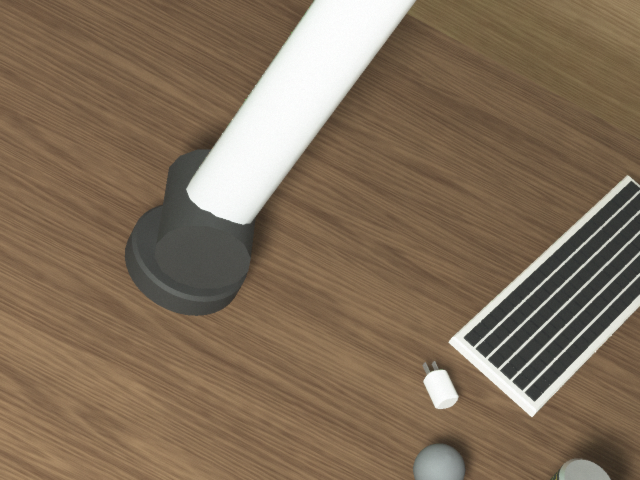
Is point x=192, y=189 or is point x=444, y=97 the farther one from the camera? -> The farther one is point x=444, y=97.
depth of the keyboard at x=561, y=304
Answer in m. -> About 2.38m.
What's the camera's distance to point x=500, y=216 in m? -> Around 2.46m.
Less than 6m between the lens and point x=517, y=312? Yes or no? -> Yes.
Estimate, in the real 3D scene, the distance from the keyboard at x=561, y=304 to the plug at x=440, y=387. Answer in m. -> Close to 0.25m.
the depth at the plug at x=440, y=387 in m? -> The plug at x=440, y=387 sits about 2.21m away.
